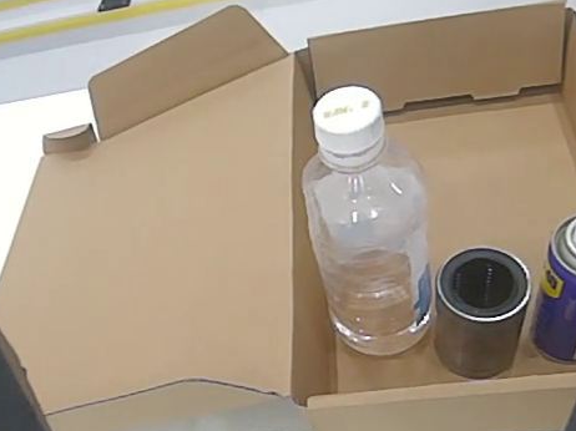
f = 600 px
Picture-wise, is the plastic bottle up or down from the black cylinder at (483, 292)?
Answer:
Up.
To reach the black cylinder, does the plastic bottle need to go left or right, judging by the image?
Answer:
Right.
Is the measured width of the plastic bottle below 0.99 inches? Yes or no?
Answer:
No.
